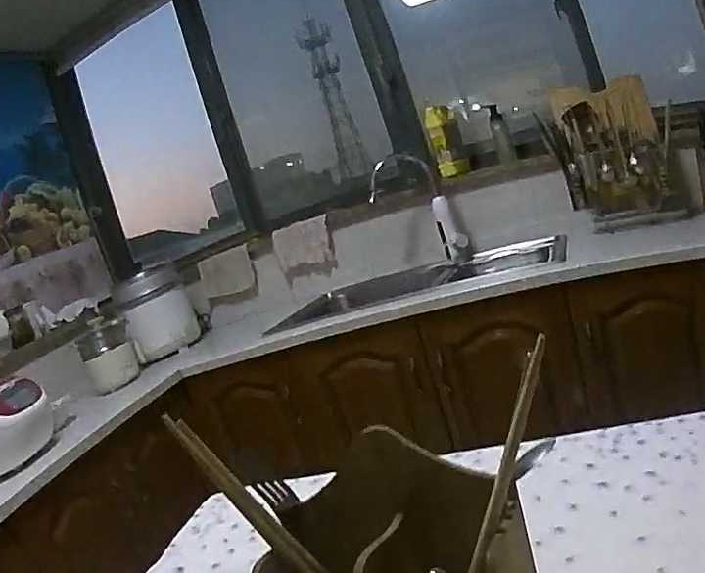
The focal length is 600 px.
Say how far the spot at 146,27 is from the spot at 389,257. (in feet) Roughly is fine.
About 5 feet, straight-line.
checking depth order, the spot at 134,487 or the spot at 389,257 nearer the camera?
the spot at 134,487
From the camera, how far is the spot at 656,325, in feet? Roughly is fine.
It's roughly 4 feet from the lens.
distance from camera to the spot at 146,27, in feet? Roughly is fine.
8 feet.
depth from camera for the spot at 585,155
(in feet) Roughly is fine.
5 feet from the camera.
Find the distance between the spot at 641,214 and the camera. (in feet) Roughly is fine.
About 5 feet from the camera.
At what distance from the camera does the spot at 471,235 appear, in feet? Roughly is fine.
Roughly 6 feet.
